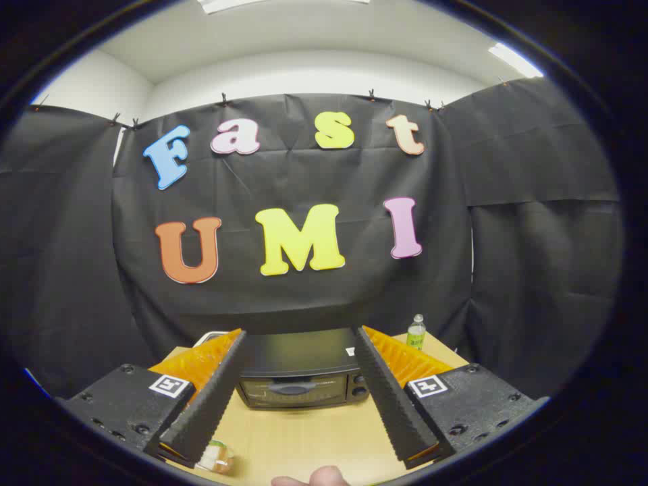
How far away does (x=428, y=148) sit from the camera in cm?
105.0

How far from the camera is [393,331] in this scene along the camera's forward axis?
3.170 ft

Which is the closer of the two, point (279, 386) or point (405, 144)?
point (279, 386)

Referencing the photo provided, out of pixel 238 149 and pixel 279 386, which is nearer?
pixel 279 386

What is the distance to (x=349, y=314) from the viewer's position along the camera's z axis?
0.922 metres

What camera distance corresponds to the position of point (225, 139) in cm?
86.3

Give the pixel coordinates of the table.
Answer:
(305, 439)

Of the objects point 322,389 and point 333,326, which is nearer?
point 322,389

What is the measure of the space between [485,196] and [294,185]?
1037 mm

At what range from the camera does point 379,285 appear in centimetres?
95.3

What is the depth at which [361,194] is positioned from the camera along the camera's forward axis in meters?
0.986

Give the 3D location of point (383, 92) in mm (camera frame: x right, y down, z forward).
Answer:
(426, -1135, 1042)

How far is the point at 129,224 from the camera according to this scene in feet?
2.301

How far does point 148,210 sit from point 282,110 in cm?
89.3

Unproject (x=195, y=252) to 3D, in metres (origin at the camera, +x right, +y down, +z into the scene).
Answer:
(-0.545, 0.047, 0.810)

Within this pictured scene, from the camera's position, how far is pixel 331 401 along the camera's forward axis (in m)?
0.417

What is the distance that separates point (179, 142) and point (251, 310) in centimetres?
100.7

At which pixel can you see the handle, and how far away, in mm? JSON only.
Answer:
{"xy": [291, 389], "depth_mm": 386}

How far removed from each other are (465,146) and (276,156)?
3.661 ft
